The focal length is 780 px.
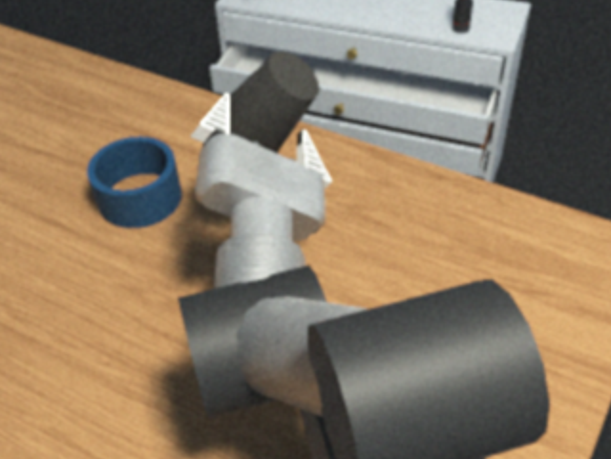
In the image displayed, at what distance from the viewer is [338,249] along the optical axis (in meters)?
0.780

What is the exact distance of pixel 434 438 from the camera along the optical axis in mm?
356

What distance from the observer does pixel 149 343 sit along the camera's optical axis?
70.9 centimetres

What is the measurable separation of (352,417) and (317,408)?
8.9 cm

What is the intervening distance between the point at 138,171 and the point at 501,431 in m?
0.592

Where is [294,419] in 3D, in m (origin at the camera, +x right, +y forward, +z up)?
(-0.009, 0.648, -0.159)

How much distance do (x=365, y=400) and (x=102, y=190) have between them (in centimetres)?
50.5

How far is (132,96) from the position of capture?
3.184 ft

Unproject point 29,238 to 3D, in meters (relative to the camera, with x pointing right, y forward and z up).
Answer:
(-0.287, 0.808, -0.009)

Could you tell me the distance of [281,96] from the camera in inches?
25.17

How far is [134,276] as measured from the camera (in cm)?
76.6

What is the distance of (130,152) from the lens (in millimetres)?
844

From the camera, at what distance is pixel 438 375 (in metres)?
0.356
